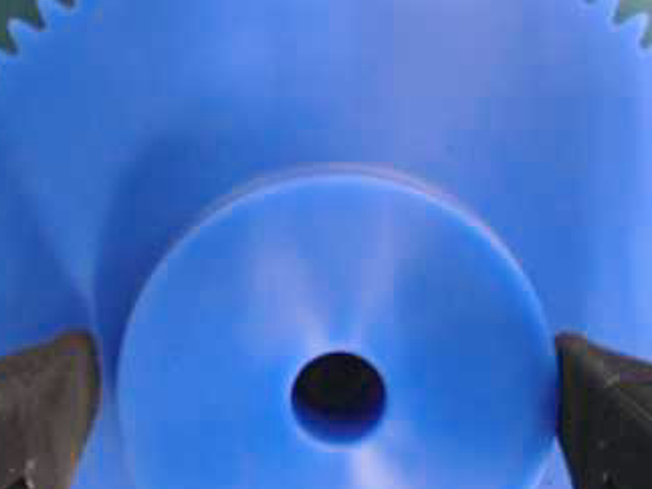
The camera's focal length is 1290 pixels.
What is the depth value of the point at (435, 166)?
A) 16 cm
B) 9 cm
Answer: A
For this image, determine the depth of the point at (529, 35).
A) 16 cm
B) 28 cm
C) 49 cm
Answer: A
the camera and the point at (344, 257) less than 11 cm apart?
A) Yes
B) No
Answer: B
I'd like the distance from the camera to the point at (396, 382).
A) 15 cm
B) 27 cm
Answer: A
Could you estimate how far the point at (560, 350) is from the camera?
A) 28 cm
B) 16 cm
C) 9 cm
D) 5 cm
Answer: B
